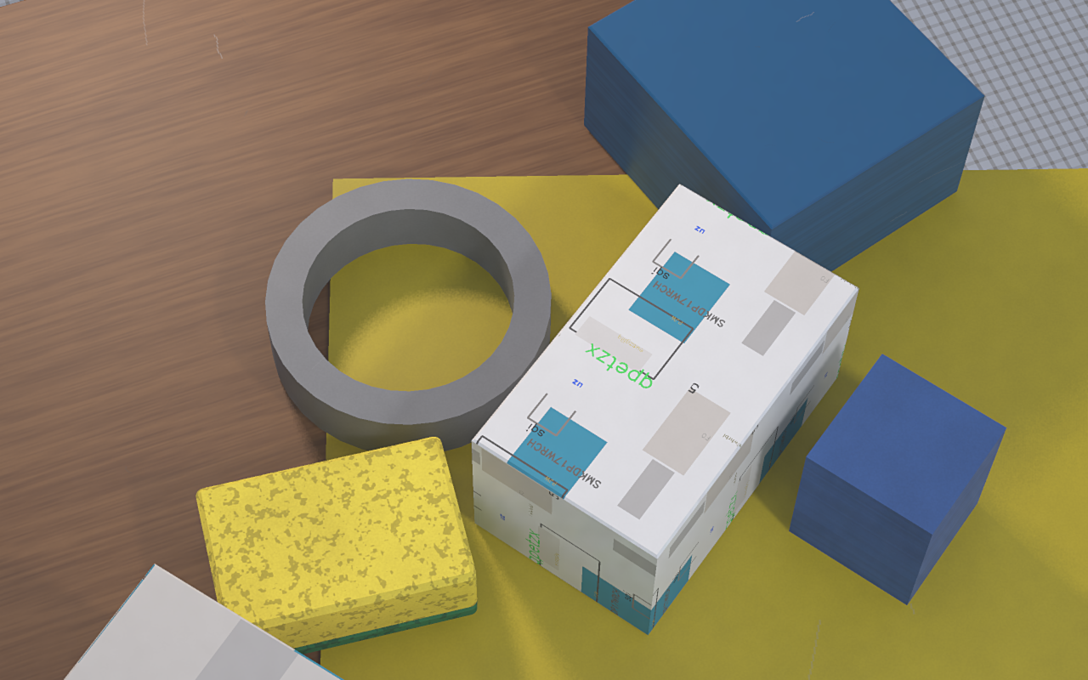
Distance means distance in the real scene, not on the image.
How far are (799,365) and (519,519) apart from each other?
108 millimetres

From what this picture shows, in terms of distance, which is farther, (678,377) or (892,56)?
(892,56)

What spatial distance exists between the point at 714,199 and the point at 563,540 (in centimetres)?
14.0

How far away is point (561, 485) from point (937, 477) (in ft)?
0.406

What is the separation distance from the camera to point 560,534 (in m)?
0.787

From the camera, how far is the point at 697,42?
2.801 feet

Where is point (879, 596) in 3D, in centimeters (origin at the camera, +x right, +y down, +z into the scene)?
(11.6, 8.9, 81.6)

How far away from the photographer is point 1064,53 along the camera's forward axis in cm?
184.3

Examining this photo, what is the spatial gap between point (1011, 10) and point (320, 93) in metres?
1.059

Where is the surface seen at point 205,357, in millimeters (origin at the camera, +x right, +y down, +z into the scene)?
(-124, 6, 862)

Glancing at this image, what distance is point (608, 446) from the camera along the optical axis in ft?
2.531

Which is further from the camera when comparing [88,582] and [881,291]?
[881,291]

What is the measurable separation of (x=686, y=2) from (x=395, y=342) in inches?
6.43

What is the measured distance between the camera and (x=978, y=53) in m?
1.842

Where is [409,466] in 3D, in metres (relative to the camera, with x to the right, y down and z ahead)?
(-0.046, 0.043, 0.804)

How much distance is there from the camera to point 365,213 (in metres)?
0.863

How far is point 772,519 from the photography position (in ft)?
2.723

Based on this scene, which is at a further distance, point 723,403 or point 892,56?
point 892,56

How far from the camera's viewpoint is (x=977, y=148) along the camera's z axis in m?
1.798

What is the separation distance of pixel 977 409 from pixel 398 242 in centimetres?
22.2

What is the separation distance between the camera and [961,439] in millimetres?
781
